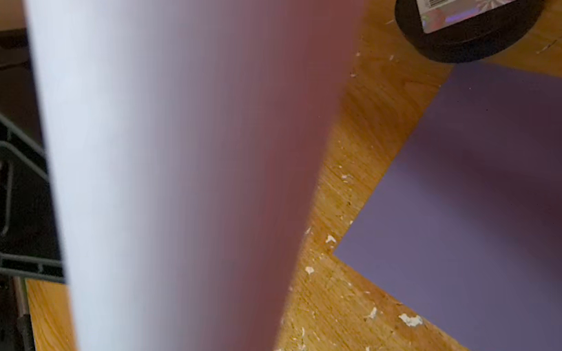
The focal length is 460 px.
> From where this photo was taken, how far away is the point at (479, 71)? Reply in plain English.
The point at (479, 71) sits 12.9 inches from the camera.
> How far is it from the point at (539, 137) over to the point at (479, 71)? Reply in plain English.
The segment joining the point at (539, 137) and the point at (479, 71) has a length of 2.2 inches.
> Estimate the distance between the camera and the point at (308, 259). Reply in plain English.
The depth of the point at (308, 259) is 12.7 inches.
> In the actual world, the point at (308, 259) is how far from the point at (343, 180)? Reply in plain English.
The distance of the point at (308, 259) from the point at (343, 180) is about 2.2 inches.
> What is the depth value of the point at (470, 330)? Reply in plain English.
In camera coordinates, the point at (470, 330) has a depth of 10.5 inches.
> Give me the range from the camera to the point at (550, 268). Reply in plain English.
Measured from the camera, the point at (550, 268) is 10.4 inches away.
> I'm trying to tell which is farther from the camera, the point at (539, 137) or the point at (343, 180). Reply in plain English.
Comparing the point at (539, 137) with the point at (343, 180), the object at greater depth is the point at (343, 180).
